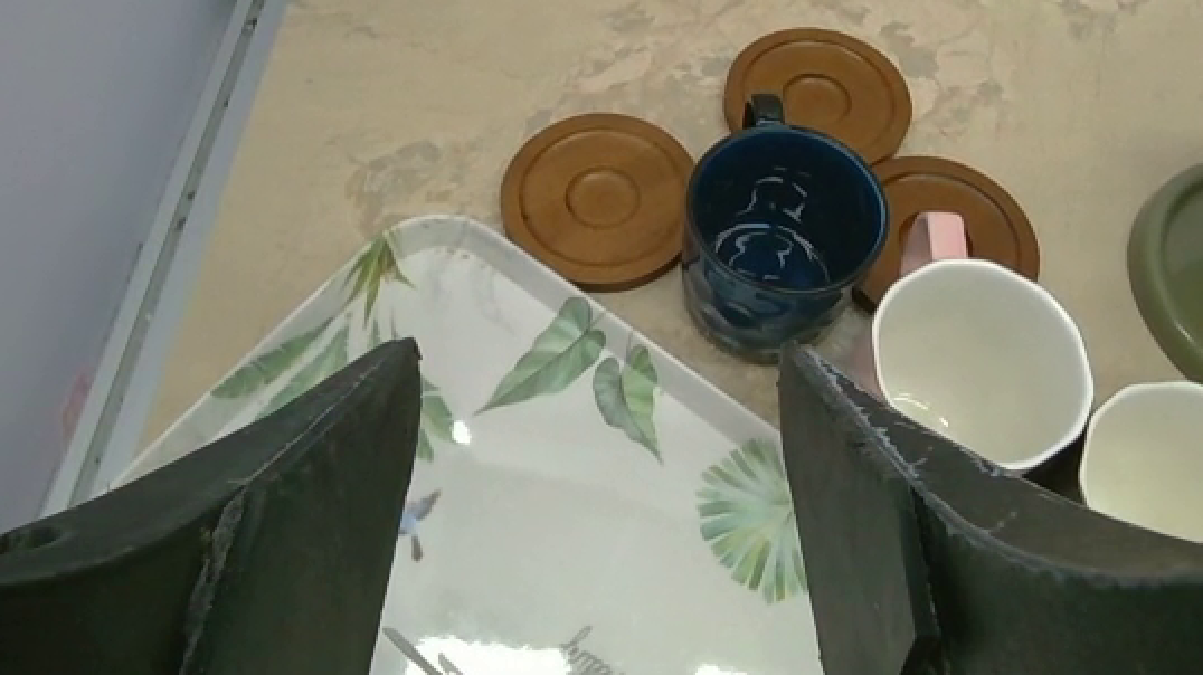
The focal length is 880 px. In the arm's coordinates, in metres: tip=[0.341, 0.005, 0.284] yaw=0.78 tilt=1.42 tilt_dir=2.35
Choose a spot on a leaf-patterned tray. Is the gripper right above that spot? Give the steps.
Leaf-patterned tray: at (598, 568)
Going straight down, the gripper lands at: (614, 616)
Gap right in the image ≈ -0.006 m
Gap up in the image ≈ 0.019 m
Image right, in the arm's axes = (cos(yaw), sin(yaw)) = (cos(0.78), sin(0.78)) = (0.711, 0.703)
Image up, in the arm's axes = (-sin(yaw), cos(yaw)) = (-0.703, 0.711)
Move = gap right × image right + gap up × image up = -0.006 × (0.711, 0.703) + 0.019 × (-0.703, 0.711) = (-0.018, 0.009) m
Goal = tip + move = (0.341, 0.005) + (-0.018, 0.009) = (0.323, 0.014) m
Length of the move = √((-0.018)² + 0.009²) = 0.02012 m
Lined up (within 0.02 m)? 0.02012 ≥ 0.02, so no
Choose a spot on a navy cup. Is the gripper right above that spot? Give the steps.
Navy cup: at (788, 211)
Going straight down, the gripper lands at: (614, 616)
Gap right in the image ≈ 0.085 m
Gap up in the image ≈ 0.178 m
Image right, in the arm's axes = (cos(yaw), sin(yaw)) = (cos(0.78), sin(0.78)) = (0.711, 0.703)
Image up, in the arm's axes = (-sin(yaw), cos(yaw)) = (-0.703, 0.711)
Move = gap right × image right + gap up × image up = 0.085 × (0.711, 0.703) + 0.178 × (-0.703, 0.711) = (-0.065, 0.186) m
Goal = tip + move = (0.341, 0.005) + (-0.065, 0.186) = (0.276, 0.191) m
Length of the move = √((-0.065)² + 0.186²) = 0.197 m
Lined up (within 0.02 m)? 0.197 ≥ 0.02, so no
